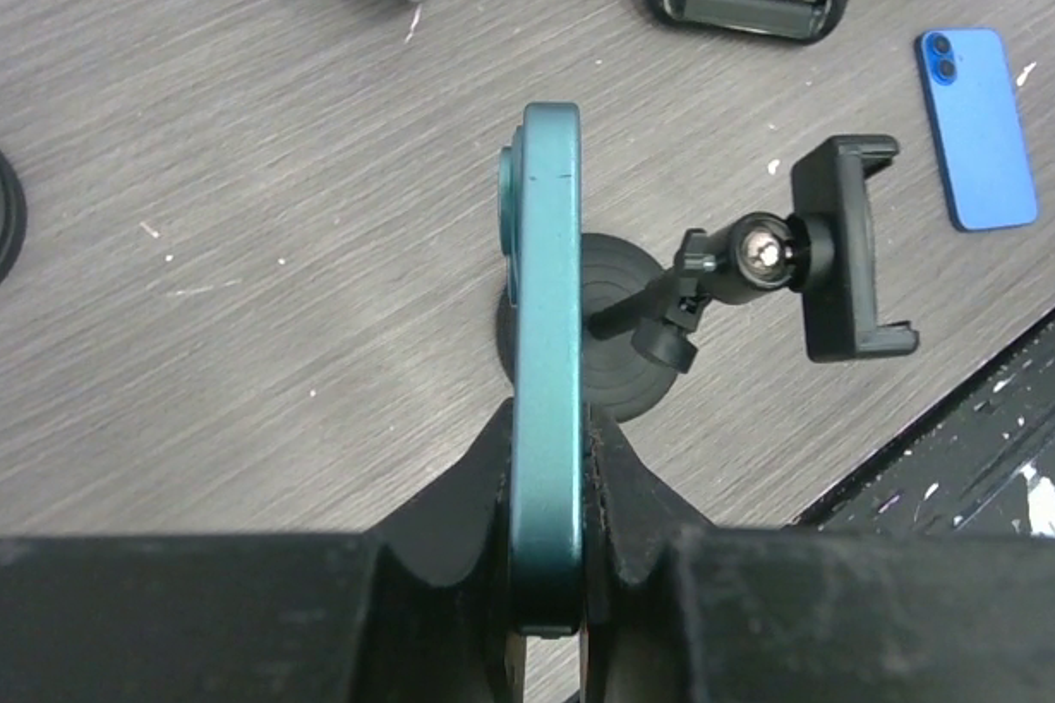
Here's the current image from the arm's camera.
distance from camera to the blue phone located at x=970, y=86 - 52.7 centimeters.
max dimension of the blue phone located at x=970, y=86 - 14.7 centimeters.
